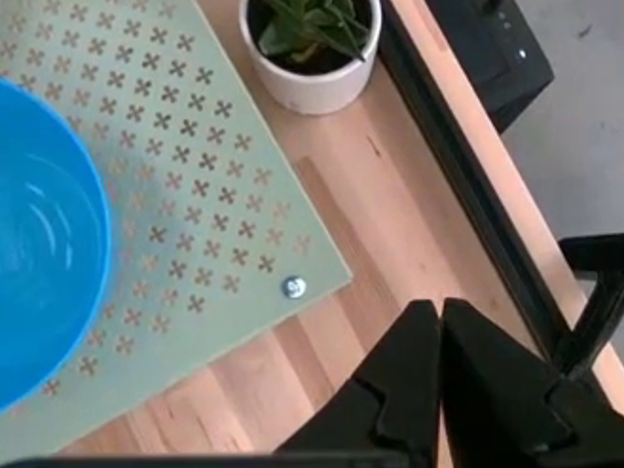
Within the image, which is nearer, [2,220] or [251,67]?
[2,220]

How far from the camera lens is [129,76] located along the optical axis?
0.262 meters

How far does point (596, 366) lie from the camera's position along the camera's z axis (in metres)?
0.368

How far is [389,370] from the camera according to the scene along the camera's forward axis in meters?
0.075

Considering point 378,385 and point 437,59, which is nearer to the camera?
point 378,385

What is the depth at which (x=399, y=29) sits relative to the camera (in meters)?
0.381

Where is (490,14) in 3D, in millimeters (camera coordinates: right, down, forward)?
(224, -276, 744)

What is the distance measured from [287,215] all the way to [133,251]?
6.3cm

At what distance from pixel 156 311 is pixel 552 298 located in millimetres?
241

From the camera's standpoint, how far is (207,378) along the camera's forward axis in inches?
15.40

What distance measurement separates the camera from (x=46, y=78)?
0.264m

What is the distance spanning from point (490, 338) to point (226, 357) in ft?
1.056

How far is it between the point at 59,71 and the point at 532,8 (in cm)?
118.6

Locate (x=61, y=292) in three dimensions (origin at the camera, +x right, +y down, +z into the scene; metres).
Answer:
(-0.097, 0.023, 0.253)

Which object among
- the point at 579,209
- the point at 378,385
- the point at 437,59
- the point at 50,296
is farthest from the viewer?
the point at 579,209

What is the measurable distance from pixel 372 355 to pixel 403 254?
313mm

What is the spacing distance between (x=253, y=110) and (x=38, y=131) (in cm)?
8.0

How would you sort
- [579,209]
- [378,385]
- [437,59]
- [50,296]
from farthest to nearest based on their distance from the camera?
[579,209] → [437,59] → [50,296] → [378,385]

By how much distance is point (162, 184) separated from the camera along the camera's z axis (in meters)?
0.259

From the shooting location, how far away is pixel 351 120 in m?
0.395

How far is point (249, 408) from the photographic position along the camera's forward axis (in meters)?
0.389

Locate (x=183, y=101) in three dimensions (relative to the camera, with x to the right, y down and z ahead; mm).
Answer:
(-52, -55, 261)

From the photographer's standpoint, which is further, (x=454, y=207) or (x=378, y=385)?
(x=454, y=207)
